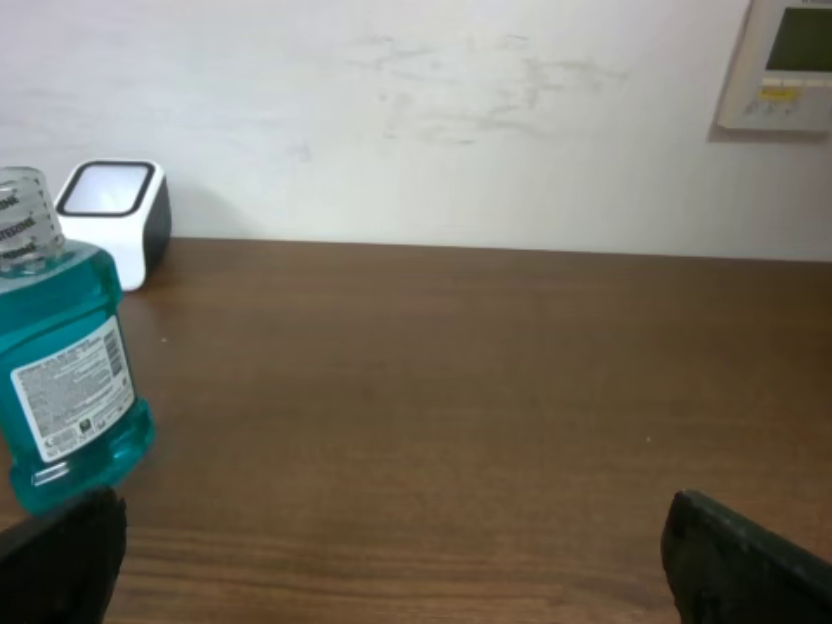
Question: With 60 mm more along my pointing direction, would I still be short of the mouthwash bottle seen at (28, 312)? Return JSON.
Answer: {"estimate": true}

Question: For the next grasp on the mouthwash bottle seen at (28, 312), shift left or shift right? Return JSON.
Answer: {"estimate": "left"}

